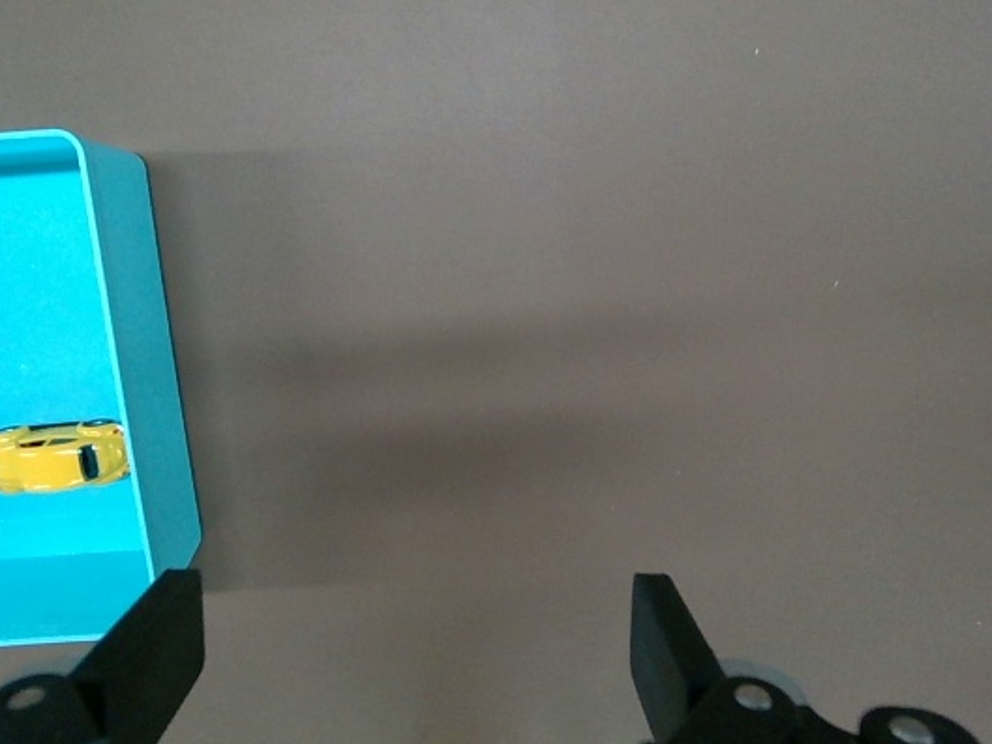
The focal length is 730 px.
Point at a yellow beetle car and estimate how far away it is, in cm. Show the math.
Position in the image: (42, 458)
Edges: (52, 424), (58, 490)
Size in the image = sqrt((58 - 52)^2 + (490 - 424)^2) = 66 px
Physical size ≈ 4.9 cm
Distance from the camera = focal length * physical size / size in the image = 730 * 4.9 / 66 = 54.2 cm
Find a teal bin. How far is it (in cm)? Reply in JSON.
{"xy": [14, 298], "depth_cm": 52.5}
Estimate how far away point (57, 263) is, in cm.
51.9
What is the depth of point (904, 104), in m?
0.50
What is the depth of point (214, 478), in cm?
55.5
